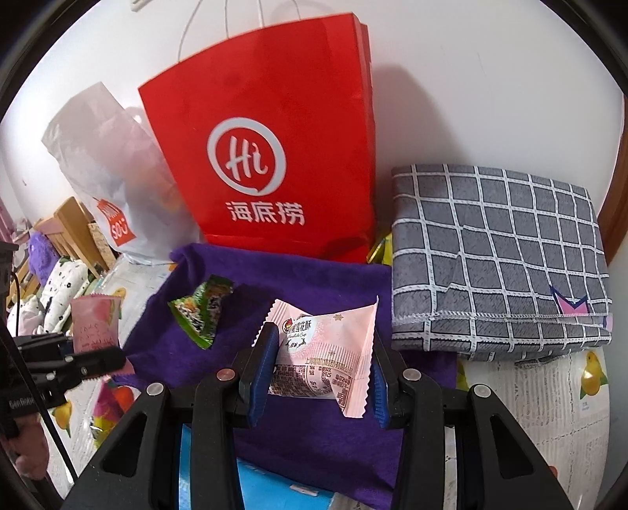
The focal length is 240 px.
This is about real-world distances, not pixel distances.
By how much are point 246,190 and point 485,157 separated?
30.8 cm

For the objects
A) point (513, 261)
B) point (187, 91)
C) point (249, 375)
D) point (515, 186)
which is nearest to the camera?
point (249, 375)

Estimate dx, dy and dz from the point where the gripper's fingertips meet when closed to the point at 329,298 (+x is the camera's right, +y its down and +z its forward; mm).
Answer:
(10, -2, 135)

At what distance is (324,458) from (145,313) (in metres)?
0.260

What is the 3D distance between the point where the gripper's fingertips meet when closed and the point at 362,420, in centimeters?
11.0

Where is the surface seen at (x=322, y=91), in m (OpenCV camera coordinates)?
(0.002, -0.129, 0.145)

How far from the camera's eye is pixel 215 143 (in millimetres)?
193

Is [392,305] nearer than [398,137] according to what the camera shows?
Yes

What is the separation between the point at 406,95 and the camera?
227mm

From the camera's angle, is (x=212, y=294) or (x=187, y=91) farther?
(x=212, y=294)

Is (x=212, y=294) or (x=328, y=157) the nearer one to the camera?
(x=328, y=157)

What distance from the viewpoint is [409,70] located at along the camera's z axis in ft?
0.659

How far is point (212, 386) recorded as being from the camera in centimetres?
6.9

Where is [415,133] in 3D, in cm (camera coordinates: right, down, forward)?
(12.3, -17.2, 25.8)

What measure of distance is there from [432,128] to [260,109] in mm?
215

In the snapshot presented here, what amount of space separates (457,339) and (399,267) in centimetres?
8.6

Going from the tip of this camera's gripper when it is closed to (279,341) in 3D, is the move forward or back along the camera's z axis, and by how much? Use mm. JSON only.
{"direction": "back", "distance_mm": 20}

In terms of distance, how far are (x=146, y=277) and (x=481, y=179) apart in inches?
20.66

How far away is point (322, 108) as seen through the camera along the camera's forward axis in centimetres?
15.5

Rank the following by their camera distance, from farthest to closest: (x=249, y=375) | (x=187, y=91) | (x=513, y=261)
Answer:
(x=513, y=261) → (x=187, y=91) → (x=249, y=375)

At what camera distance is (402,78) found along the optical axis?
212 millimetres

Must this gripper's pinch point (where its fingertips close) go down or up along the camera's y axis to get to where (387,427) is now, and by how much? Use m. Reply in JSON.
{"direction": "down", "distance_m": 0.017}

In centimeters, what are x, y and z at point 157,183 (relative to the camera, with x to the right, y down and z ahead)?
(-22.3, -11.5, 26.4)

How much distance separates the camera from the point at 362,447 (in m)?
0.157

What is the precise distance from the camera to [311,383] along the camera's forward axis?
8.8cm

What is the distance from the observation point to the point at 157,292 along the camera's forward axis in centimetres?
26.4

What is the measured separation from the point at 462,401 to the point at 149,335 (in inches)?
12.50
